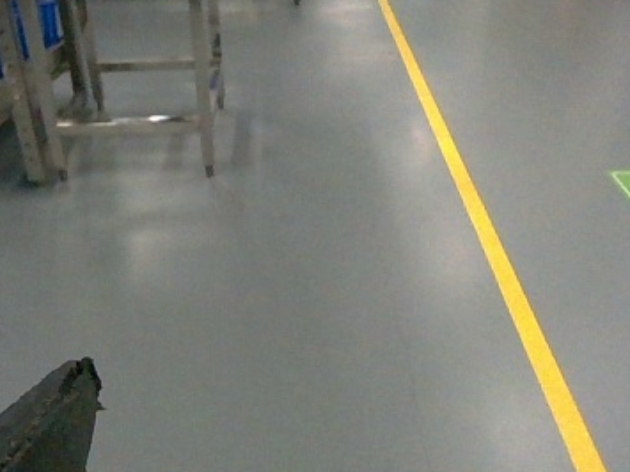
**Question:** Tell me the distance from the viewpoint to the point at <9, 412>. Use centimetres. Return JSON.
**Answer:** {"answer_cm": 8.4}

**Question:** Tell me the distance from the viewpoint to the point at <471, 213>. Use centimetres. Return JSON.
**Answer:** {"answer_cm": 210.4}

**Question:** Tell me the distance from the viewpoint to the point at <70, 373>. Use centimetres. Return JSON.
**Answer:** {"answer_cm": 9.4}

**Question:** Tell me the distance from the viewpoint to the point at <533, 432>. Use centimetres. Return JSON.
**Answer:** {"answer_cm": 139.9}

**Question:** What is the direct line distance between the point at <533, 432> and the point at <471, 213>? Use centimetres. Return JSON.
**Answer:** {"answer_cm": 83.6}

